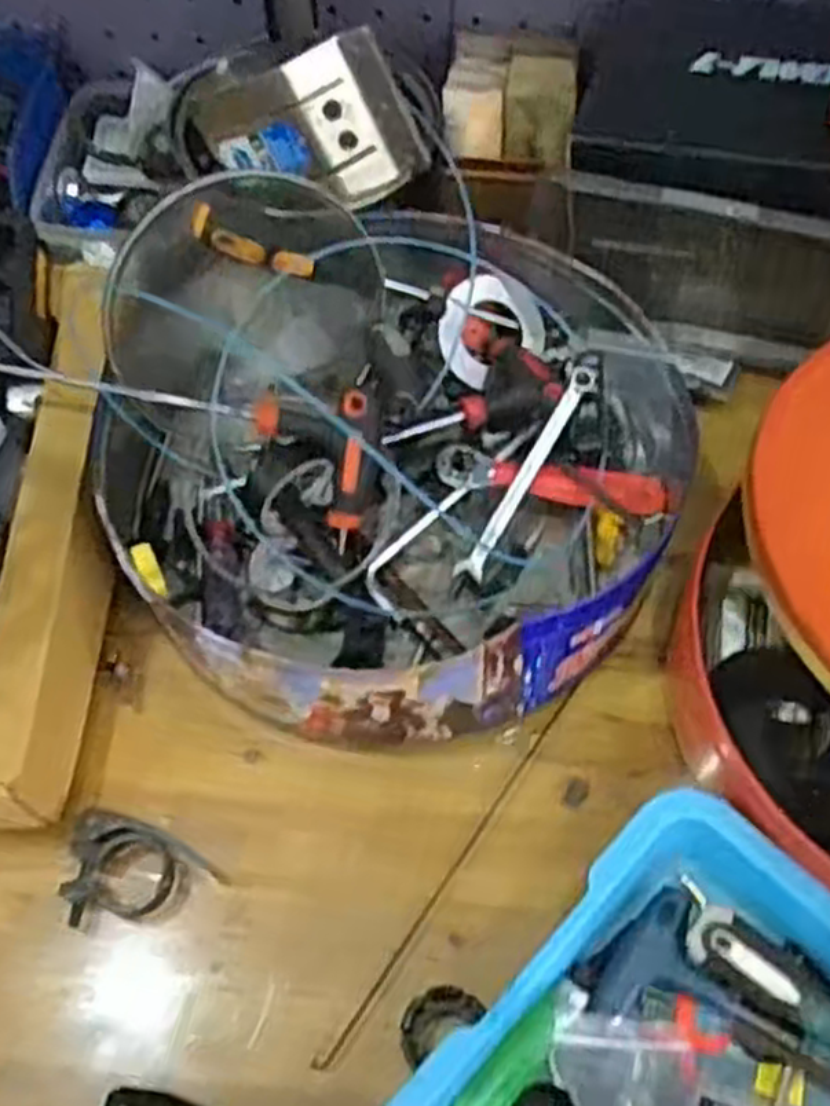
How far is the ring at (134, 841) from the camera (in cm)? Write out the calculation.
Endpoints: (61, 882), (228, 882)
Real size: about 7.8 cm
Size in the image = 228 - 61 = 167 px
Focal length: about 1050 px
Distance from the camera = focal length * real size / size in the image = 1050 * 7.8 / 167 = 49.0 cm
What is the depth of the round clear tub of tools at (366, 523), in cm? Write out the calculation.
Endpoints: (93, 457), (698, 457)
Real size: about 33.0 cm
Size in the image = 698 - 93 = 605 px
Distance from the camera = focal length * real size / size in the image = 1050 * 33.0 / 605 = 57.3 cm
